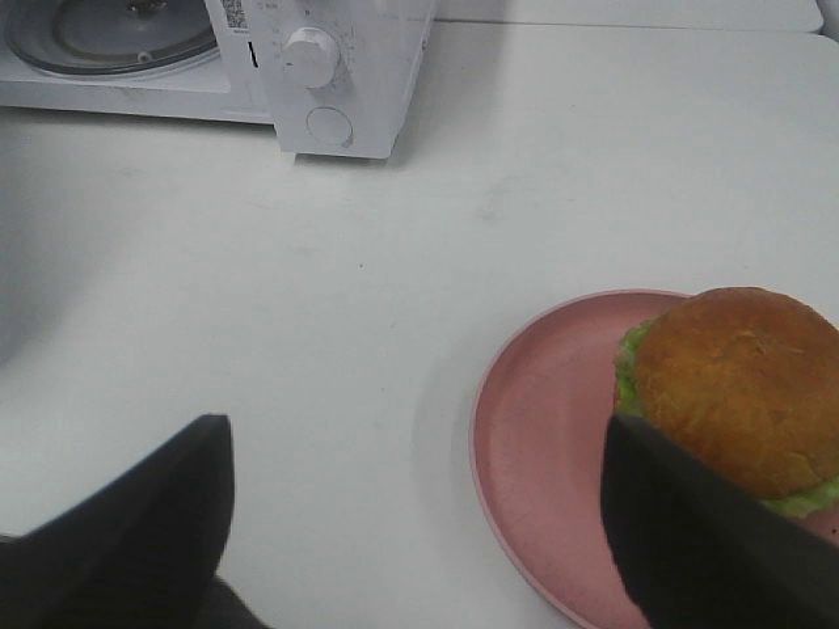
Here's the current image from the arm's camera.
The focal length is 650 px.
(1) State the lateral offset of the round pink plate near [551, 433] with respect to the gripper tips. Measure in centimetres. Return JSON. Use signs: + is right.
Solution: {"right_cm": 7.9}
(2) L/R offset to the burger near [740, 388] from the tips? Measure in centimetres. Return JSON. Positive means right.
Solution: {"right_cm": 13.1}
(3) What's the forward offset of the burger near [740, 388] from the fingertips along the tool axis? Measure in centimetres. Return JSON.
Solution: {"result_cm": 12.9}
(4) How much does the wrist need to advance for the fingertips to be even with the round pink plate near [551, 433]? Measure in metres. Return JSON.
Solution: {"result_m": 0.217}
